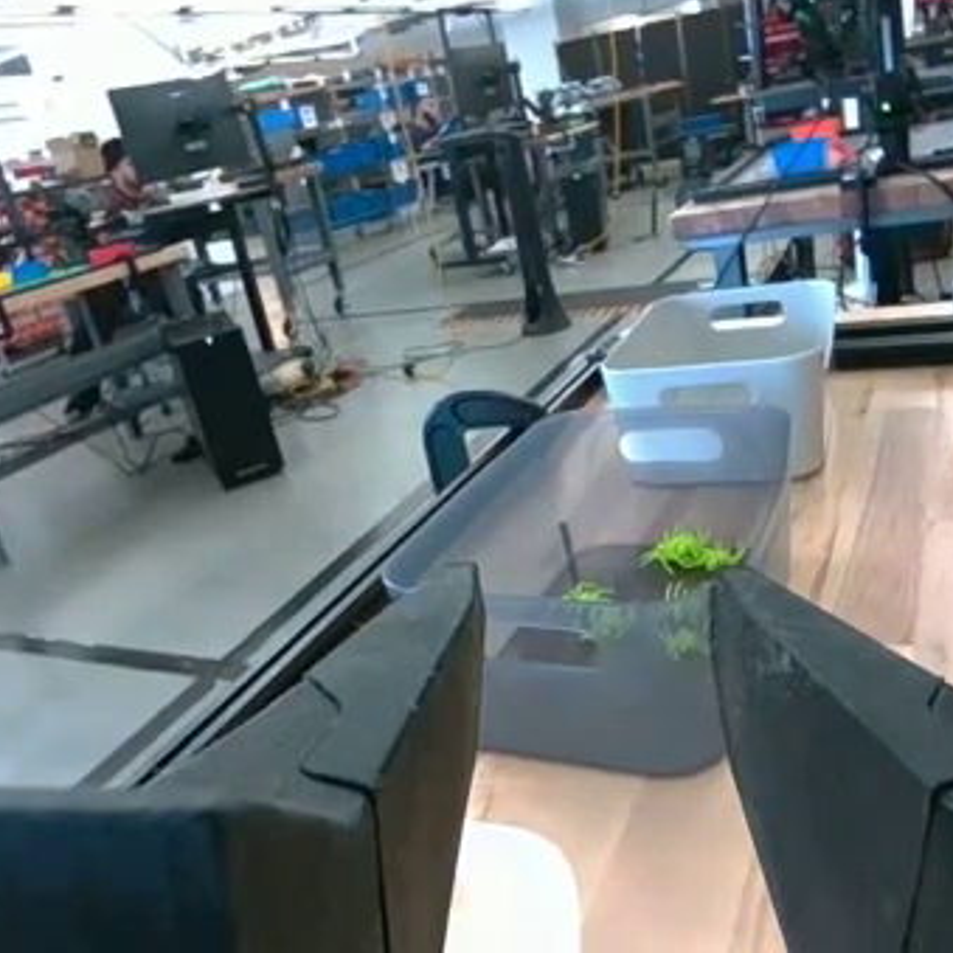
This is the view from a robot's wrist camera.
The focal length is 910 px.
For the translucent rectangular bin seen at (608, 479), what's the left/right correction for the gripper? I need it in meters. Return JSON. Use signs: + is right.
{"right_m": 0.038}
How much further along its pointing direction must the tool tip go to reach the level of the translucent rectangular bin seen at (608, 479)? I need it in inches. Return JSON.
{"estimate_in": 15.9}
